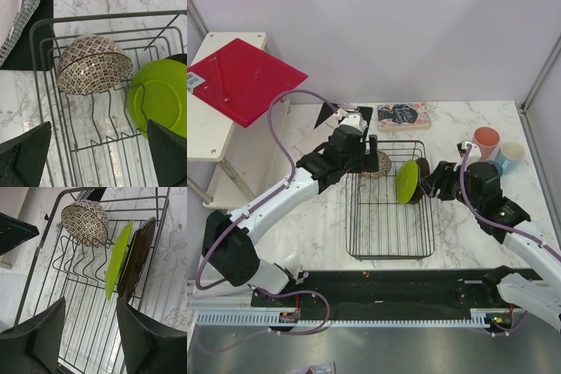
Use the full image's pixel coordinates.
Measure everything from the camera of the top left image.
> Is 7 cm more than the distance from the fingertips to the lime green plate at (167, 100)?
No
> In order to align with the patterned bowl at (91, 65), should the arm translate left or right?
Left.
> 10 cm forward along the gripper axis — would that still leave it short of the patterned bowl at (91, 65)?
Yes
